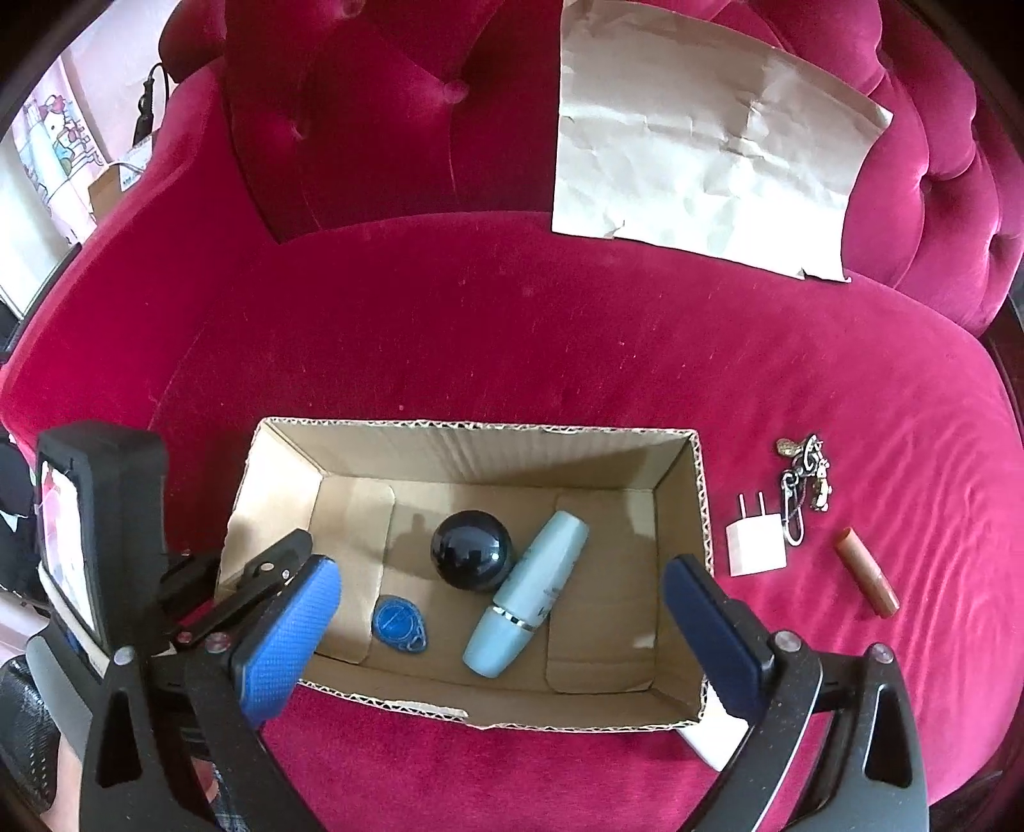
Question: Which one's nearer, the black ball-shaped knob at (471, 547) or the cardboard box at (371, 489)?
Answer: The black ball-shaped knob.

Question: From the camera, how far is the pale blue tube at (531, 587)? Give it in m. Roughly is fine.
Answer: Depth: 0.17 m.

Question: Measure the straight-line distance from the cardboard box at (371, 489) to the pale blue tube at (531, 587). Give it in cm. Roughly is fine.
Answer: Best guess: 11 cm.

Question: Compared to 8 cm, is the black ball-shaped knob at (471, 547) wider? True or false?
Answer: false

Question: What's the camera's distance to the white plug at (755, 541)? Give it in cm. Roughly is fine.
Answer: The camera is 17 cm from the white plug at (755, 541).

